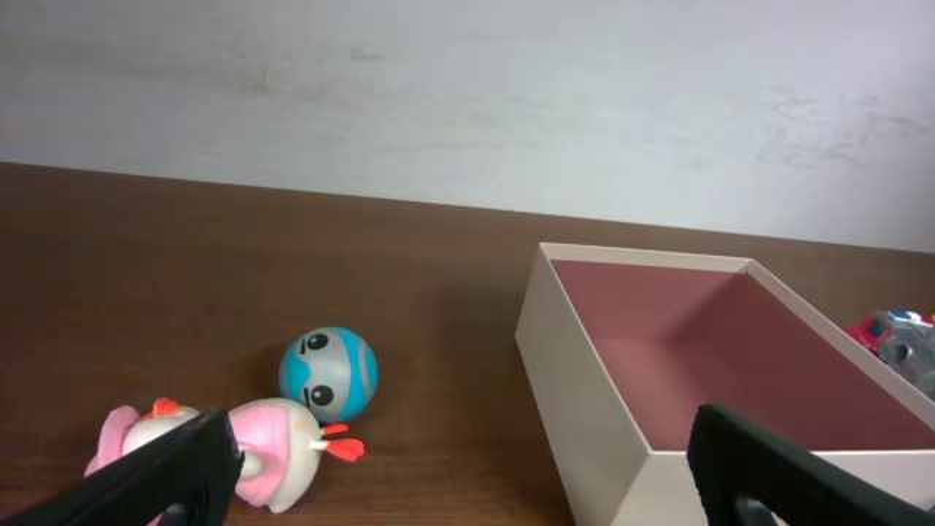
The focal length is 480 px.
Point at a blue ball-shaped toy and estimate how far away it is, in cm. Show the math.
Pixel: (329, 377)
Opposite edges: (291, 346), (369, 398)
Size in the image = sqrt((369 - 291)^2 + (398 - 346)^2) = 94 px
Real size: about 5.5 cm
Distance from the camera = focal length * real size / size in the image = 480 * 5.5 / 94 = 28.1 cm
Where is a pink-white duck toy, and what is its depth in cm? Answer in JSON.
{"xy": [281, 433], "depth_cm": 23.3}
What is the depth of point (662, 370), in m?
0.398
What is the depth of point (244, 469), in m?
0.225
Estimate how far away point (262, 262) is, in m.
0.449
